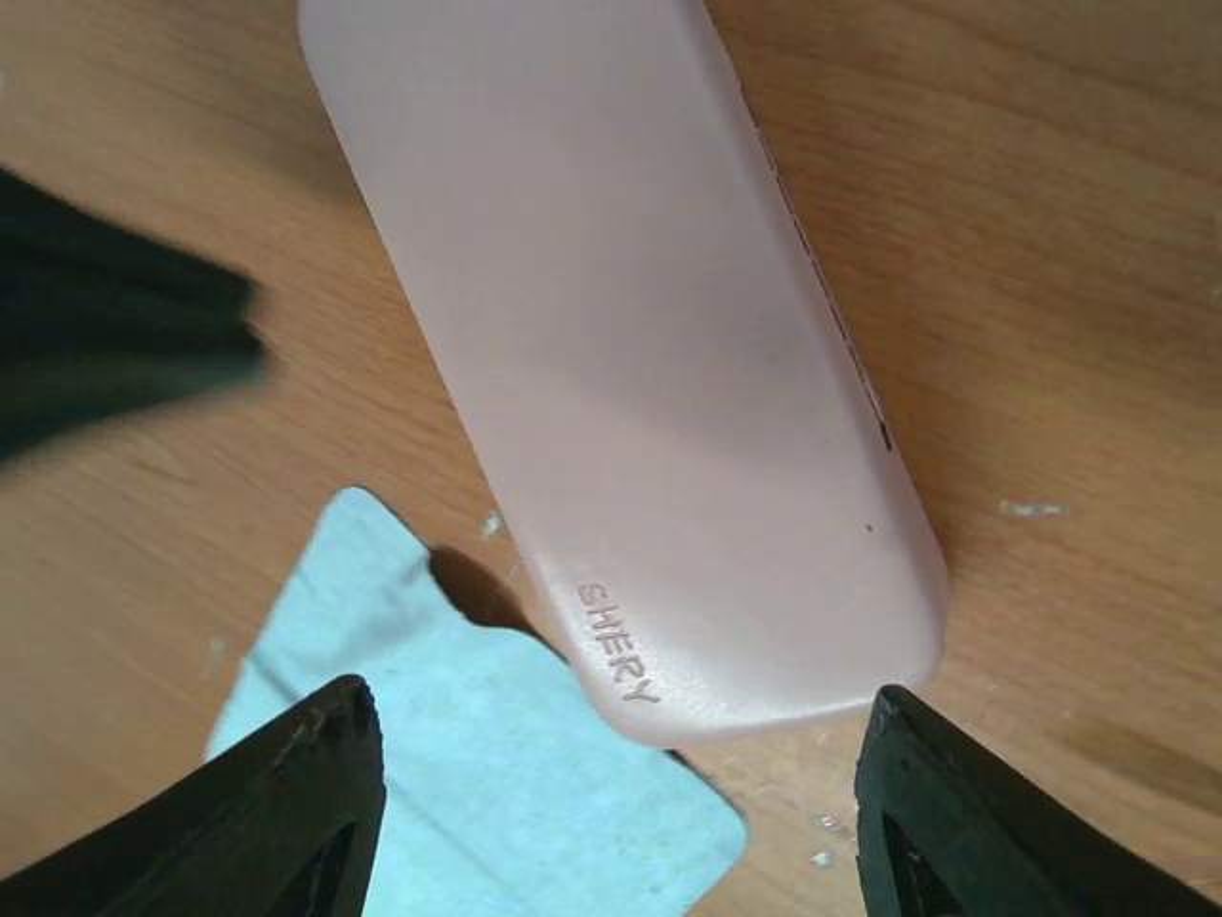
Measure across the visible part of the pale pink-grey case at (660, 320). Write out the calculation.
Real size: about 6.8 cm
Endpoints: (458, 408), (810, 255)
Apparent size = sqrt((810 - 458)^2 + (408 - 255)^2) = 384 px
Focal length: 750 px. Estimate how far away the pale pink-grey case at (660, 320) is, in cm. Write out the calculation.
Depth = focal length * real size / apparent size = 750 * 6.8 / 384 = 13.3 cm
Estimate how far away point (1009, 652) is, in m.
0.14
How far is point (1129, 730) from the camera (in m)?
0.13
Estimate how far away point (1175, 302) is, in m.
0.12
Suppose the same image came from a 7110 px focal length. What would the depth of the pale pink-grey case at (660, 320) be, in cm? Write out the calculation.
Depth = focal length * real size / apparent size = 7110 * 6.8 / 384 = 125.9 cm
